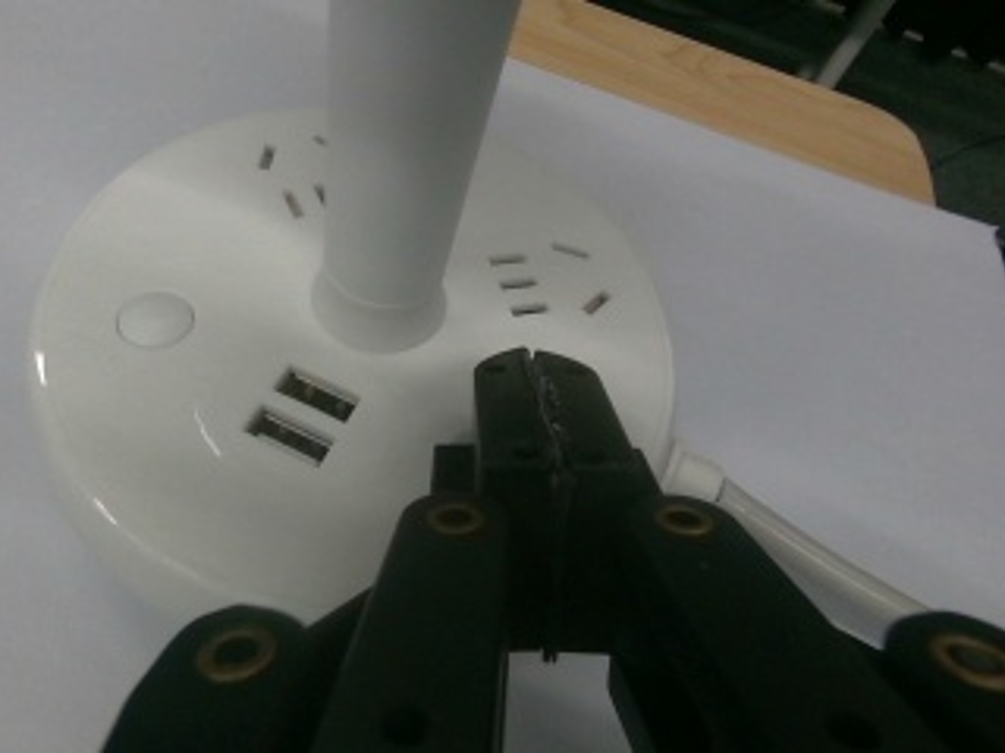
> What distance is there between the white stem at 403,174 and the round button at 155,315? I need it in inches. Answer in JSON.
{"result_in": 2.1}
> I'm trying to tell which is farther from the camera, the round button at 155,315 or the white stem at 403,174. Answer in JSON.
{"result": "round button"}
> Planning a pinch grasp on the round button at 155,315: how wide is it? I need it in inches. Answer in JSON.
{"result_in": 0.5}
